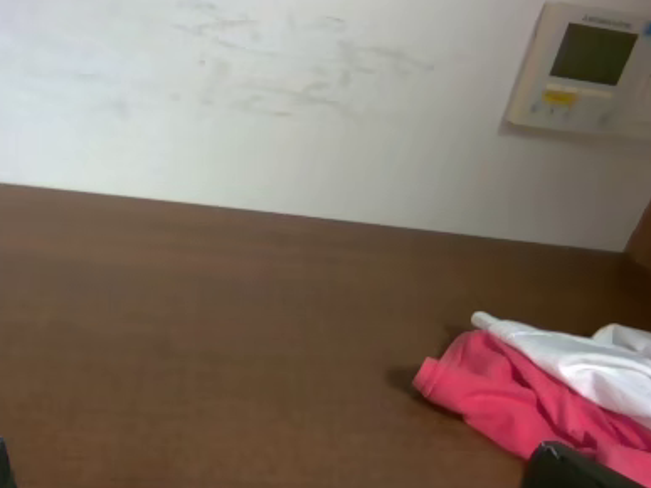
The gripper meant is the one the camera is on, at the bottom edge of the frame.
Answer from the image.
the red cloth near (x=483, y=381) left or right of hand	Right
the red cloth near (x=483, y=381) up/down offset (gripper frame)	154 mm down
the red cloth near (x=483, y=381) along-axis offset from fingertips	237 mm
